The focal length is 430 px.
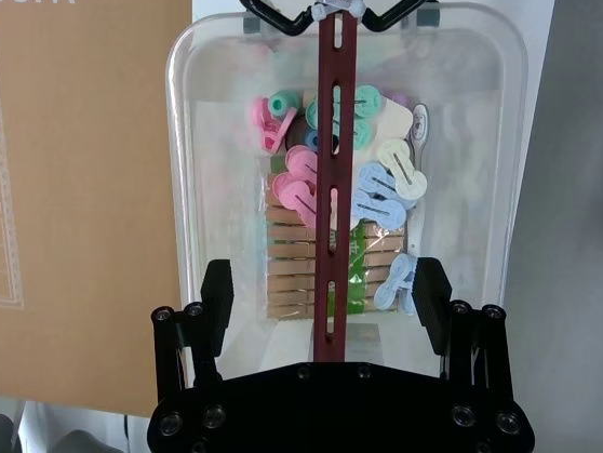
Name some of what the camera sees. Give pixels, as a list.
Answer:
- clear plastic basket (211,98)

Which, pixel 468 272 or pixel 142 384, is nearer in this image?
pixel 468 272

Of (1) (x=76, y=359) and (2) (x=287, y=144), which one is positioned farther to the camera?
(1) (x=76, y=359)

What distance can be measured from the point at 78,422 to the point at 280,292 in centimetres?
55.6

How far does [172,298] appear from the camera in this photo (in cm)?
48.4

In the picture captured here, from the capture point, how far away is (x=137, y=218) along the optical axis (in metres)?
0.467

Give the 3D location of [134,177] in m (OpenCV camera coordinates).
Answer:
(-0.182, -0.053, 0.457)

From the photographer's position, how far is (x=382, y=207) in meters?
0.350

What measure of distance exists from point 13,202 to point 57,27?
7.96 inches

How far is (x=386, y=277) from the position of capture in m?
0.391

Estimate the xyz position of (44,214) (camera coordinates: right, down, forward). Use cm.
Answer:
(-29.6, -1.4, 48.0)

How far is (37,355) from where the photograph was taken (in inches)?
20.77

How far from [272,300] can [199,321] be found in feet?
0.753

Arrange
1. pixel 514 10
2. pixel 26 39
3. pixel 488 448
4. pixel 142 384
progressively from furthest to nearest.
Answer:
pixel 142 384
pixel 26 39
pixel 514 10
pixel 488 448

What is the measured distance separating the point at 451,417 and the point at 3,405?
0.767 m

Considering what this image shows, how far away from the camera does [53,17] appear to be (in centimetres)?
42.5

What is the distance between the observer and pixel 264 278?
38.3 cm

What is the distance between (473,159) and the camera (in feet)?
1.144
